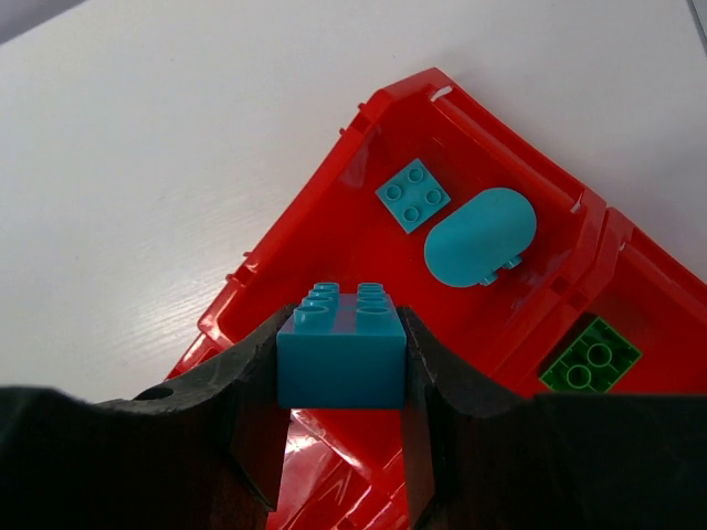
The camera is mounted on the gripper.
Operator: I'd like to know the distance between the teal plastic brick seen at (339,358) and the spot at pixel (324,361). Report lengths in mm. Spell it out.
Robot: Four millimetres
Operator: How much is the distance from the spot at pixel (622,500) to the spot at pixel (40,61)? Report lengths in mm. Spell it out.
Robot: Three hundred ninety-three millimetres
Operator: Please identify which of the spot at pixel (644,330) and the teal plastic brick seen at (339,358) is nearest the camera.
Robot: The teal plastic brick seen at (339,358)
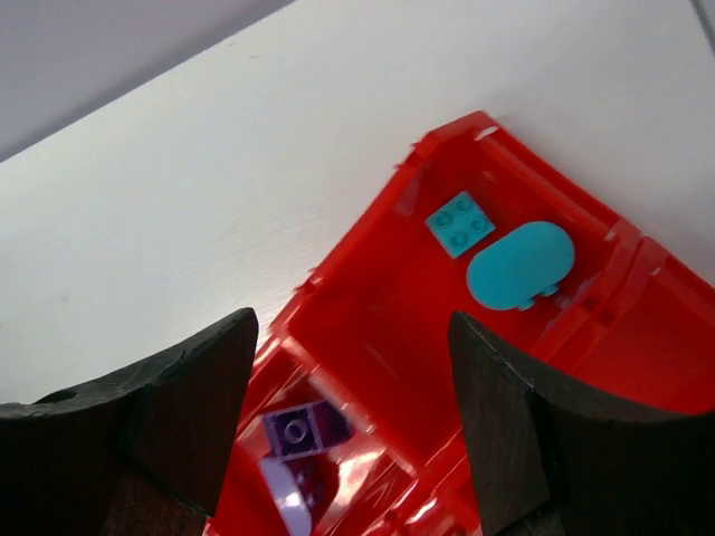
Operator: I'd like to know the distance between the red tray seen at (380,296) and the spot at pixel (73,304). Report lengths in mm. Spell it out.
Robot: Two hundred eighty-one millimetres
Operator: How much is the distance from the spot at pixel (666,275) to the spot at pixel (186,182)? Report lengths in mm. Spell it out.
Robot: Three hundred forty millimetres
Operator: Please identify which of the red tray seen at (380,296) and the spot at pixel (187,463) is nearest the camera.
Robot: The spot at pixel (187,463)
